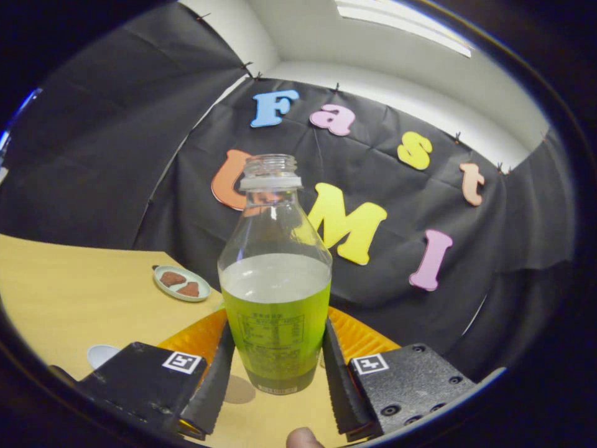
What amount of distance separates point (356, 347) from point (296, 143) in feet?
3.200

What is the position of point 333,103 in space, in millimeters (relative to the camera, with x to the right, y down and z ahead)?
(222, -802, 951)

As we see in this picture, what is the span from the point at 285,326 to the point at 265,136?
102.6 centimetres

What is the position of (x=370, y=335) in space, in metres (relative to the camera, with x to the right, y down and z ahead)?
(0.043, 0.073, 0.093)

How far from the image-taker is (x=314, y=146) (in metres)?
0.898

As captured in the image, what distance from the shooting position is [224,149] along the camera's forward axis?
2.979ft

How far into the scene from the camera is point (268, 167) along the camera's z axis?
0.331 feet

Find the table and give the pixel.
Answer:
(83,292)

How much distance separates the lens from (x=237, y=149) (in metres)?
0.908

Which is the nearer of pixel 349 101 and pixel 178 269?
pixel 178 269

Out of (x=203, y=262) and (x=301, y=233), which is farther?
(x=203, y=262)

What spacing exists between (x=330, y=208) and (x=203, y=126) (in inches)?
34.86

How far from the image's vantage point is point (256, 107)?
969 mm

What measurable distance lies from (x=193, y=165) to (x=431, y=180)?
1206 mm

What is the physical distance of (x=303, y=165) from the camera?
0.880m

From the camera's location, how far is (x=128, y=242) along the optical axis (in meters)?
0.800

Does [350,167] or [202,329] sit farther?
[350,167]

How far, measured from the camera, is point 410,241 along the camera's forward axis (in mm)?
761

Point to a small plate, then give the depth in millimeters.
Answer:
(181,283), 611 millimeters
